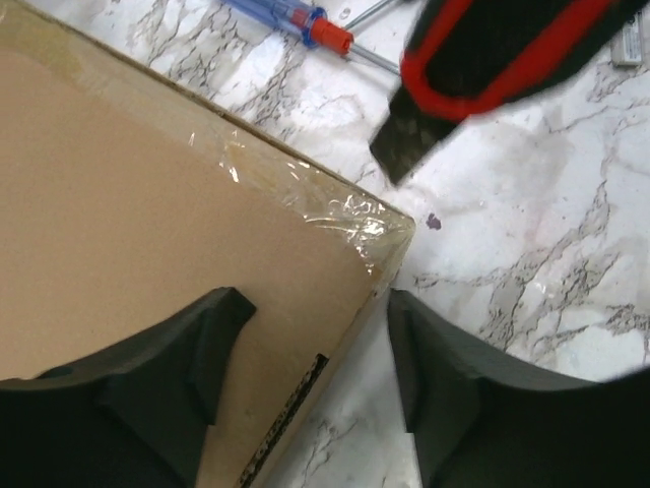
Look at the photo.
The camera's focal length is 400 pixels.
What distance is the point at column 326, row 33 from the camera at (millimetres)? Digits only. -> 240
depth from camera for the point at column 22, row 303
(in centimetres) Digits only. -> 15.9
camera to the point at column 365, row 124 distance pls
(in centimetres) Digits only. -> 24.0
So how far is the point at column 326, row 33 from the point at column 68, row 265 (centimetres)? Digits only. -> 19.0
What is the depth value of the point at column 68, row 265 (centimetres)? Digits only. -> 16.2
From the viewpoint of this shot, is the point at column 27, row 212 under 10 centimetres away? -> No.
